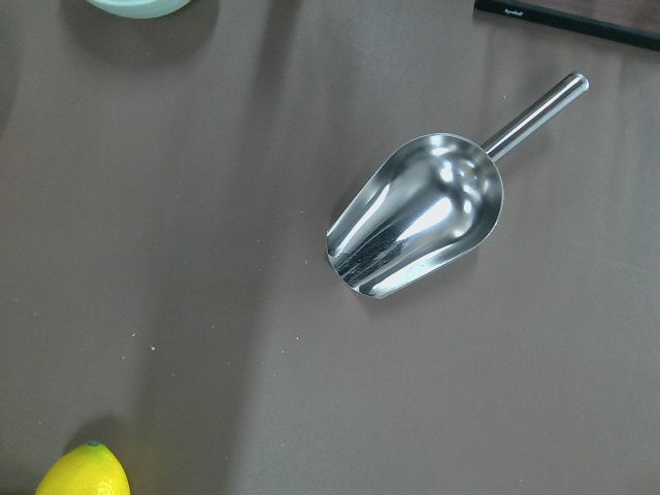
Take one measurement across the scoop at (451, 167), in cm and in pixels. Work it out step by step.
Actual size ≈ 8.5 cm
Edge pixels: (418, 137), (500, 212)
Size in the image = √((500 − 418)² + (212 − 137)²) = 111 px
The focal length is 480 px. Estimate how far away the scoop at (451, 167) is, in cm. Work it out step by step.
Depth = focal length × actual size / size in the image = 480 × 8.5 / 111 = 36.8 cm
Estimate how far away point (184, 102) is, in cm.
40.6
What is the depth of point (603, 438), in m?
0.395
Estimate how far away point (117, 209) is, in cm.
39.8
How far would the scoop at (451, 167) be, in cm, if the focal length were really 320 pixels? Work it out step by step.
Depth = focal length × actual size / size in the image = 320 × 8.5 / 111 = 24.5 cm
